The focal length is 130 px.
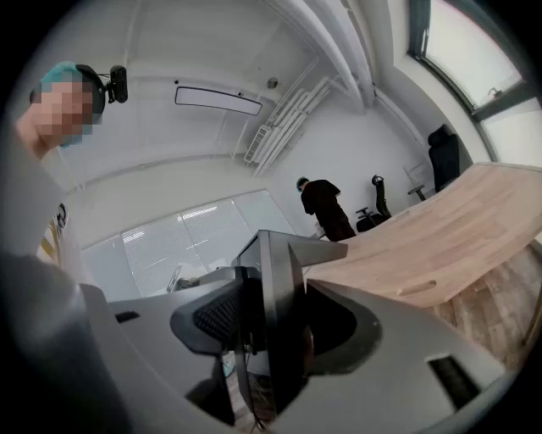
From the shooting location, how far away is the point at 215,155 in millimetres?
2771

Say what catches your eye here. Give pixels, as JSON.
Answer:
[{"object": "telephone", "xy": [279, 288]}, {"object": "table", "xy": [457, 228]}]

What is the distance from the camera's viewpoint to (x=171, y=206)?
1966 millimetres

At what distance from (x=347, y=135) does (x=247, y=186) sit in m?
2.47

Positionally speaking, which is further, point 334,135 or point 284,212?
point 284,212

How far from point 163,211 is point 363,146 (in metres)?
3.78

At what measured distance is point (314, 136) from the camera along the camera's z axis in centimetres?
243.0

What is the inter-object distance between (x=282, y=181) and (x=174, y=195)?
253.3cm

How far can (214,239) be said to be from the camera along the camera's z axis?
85.27 inches

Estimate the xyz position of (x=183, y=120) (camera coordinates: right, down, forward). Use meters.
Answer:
(-1.557, -1.680, 1.637)

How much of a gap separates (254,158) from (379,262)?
9.752ft

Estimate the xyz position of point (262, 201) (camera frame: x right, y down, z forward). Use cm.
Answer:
(-27.2, -40.3, 317.1)

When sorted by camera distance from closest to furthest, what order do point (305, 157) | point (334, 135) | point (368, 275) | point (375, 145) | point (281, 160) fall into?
point (368, 275) → point (375, 145) → point (334, 135) → point (305, 157) → point (281, 160)

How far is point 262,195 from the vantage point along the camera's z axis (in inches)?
128.62

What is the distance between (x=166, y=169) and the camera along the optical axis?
2.12 meters

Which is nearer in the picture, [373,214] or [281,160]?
[373,214]

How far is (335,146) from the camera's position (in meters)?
2.21

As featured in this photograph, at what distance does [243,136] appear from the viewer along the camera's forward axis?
2641mm
